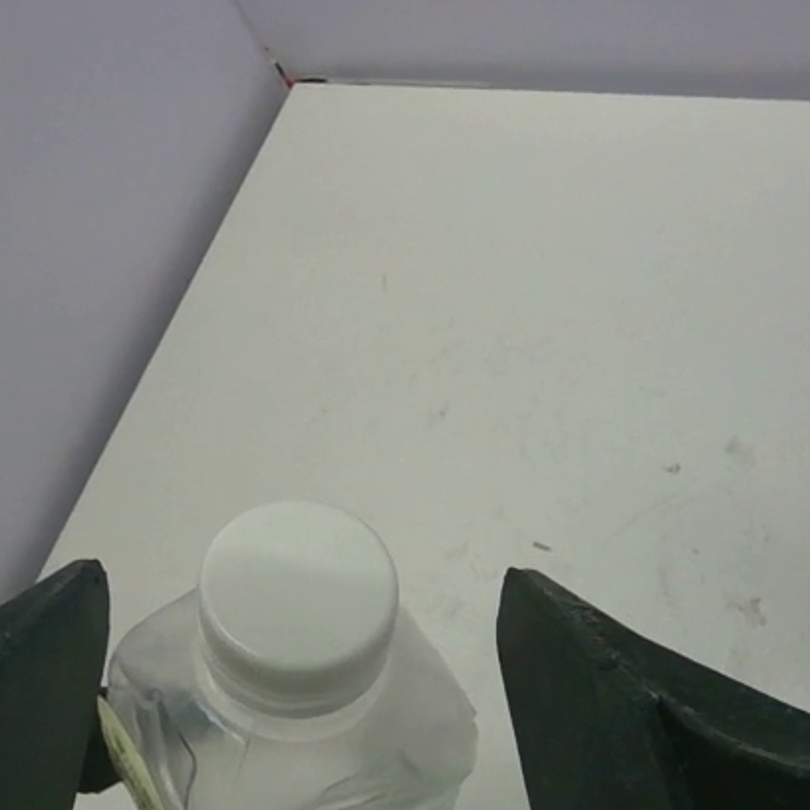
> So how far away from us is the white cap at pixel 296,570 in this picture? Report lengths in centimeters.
16.8 centimeters
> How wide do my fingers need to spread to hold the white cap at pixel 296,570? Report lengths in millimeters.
37 millimeters
